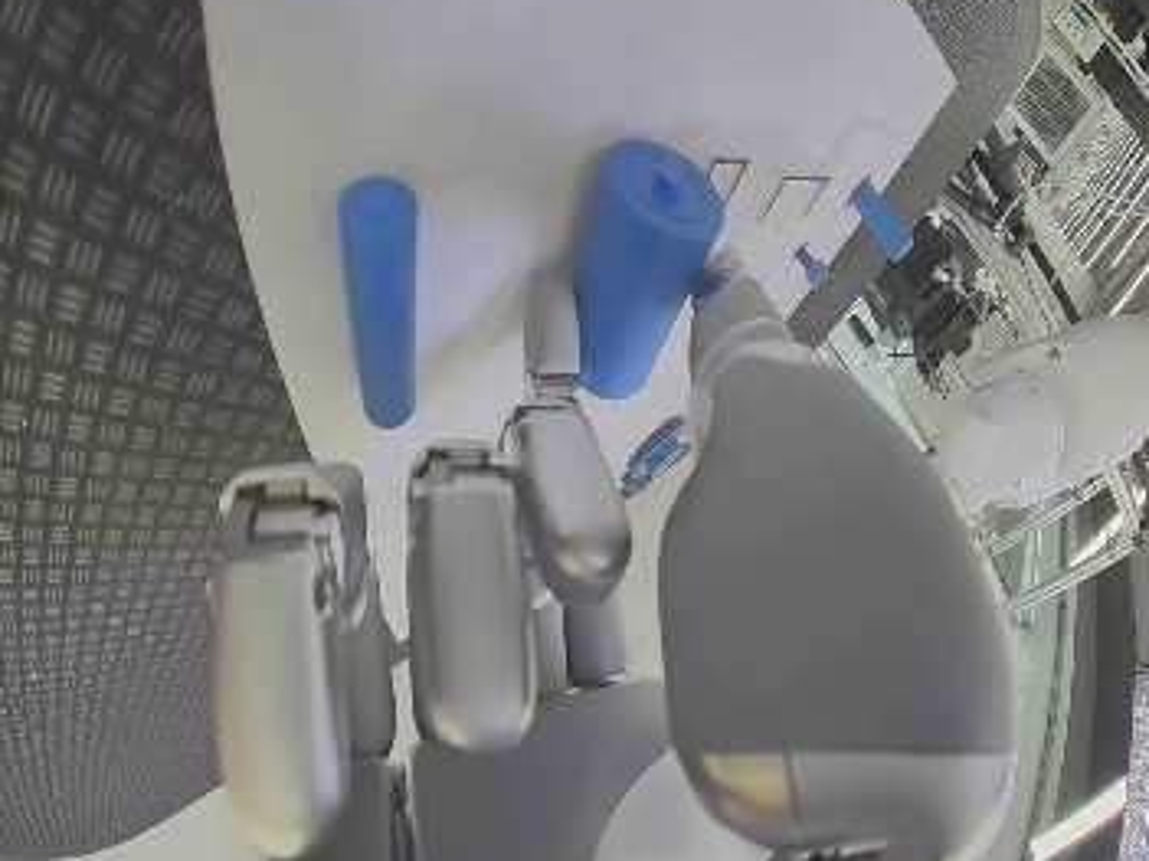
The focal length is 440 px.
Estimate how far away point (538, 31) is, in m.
0.070
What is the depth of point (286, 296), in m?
0.072
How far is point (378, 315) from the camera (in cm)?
7.5
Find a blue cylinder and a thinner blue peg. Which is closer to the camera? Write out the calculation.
Blue cylinder: pixel (639, 266), depth ≈ 10.7 cm
Thinner blue peg: pixel (374, 296), depth ≈ 7.1 cm
Compare the depths: 7.1 < 10.7
Closer: thinner blue peg
